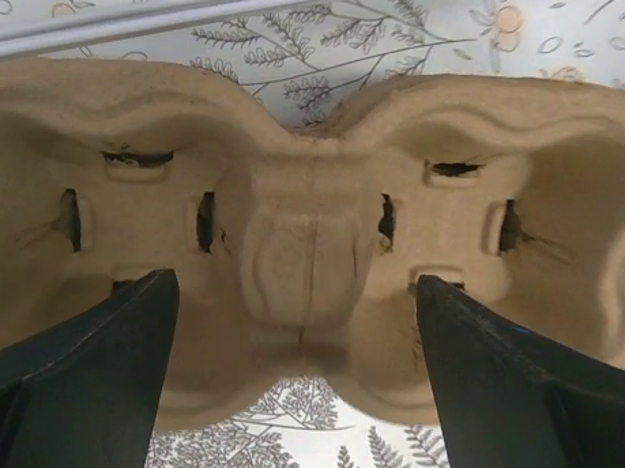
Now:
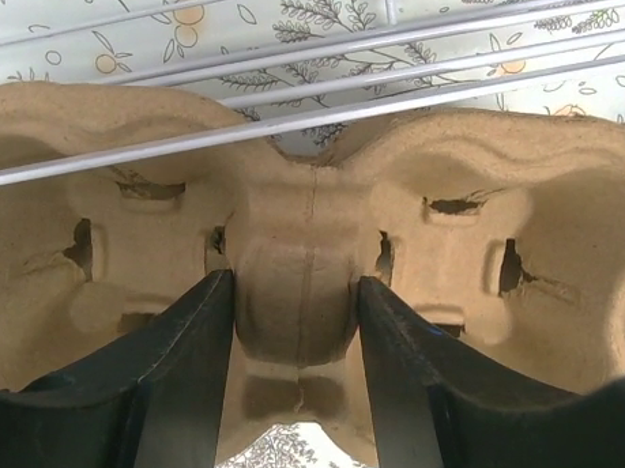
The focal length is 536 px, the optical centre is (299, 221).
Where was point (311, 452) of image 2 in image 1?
[294, 464]
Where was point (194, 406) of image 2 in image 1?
on the gripper
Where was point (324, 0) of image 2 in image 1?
out of view
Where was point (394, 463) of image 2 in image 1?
on the gripper
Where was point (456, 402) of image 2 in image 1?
on the gripper
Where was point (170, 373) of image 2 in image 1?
on the gripper
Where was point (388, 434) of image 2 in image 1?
on the gripper
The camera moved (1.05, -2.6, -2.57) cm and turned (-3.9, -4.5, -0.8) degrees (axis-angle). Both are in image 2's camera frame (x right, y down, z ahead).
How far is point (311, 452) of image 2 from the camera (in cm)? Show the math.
Match in image 1: (294, 464)
Lens distortion: small
Without the rotation = (294, 464) rotated by (3.9, 4.5, 0.8) degrees = (333, 422)
Shift in y = 422 − 452 = -30 px
Pixels from centre = 422 − 221 = 201 px
Depth = (focal length × move down − pixels from centre × move ahead) ÷ shift = (536 × (-2.6) − 201 × (-2.57)) ÷ (-30) = (-1393.6 − (-516.57)) ÷ (-30) = -877.03 ÷ (-30) = 29.2 cm
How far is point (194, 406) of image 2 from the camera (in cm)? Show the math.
Match in image 1: it moves with the camera, so can't triangulate
Depth ≈ 9.3 cm
